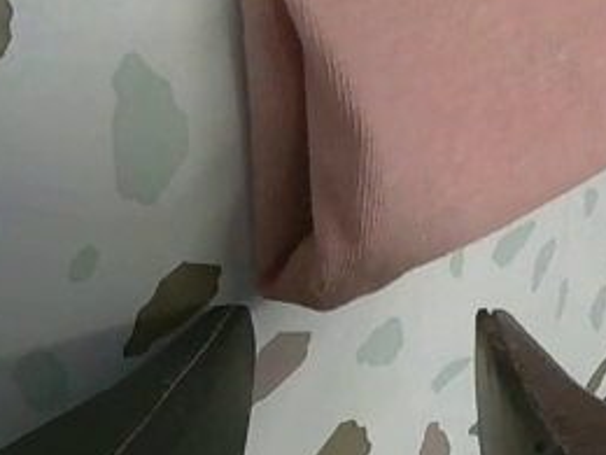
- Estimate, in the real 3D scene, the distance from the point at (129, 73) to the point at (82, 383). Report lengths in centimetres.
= 4.6
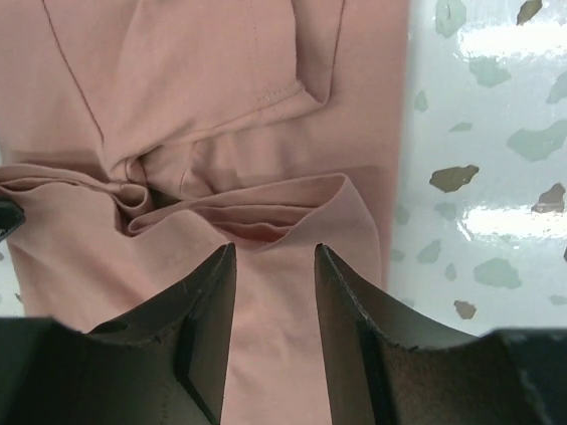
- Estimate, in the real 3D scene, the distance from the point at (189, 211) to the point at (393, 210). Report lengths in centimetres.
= 9.5
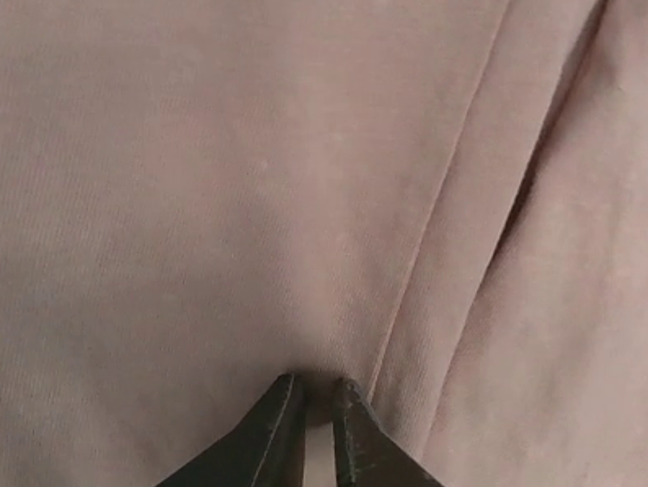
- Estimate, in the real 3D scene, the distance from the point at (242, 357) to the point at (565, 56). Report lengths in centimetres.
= 10.0
